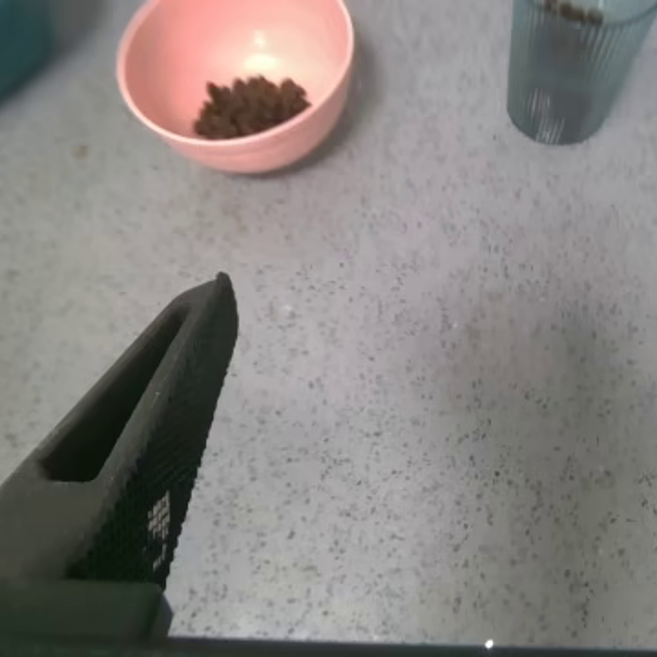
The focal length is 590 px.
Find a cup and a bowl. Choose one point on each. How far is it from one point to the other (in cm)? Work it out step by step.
Cup: pixel (579, 64), depth ~ 33.9 cm
Bowl: pixel (314, 55), depth ~ 42.0 cm
Gap in the image plane ~ 16.9 cm
Depth gap = 42.0 - 33.9 = 8.1 cm
Distance = sqrt(gap in the image plane**2 + depth gap**2) = sqrt(16.9**2 + 8.1**2) = 18.7 cm
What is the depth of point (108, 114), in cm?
45.0
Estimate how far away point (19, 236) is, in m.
0.416
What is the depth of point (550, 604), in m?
0.314
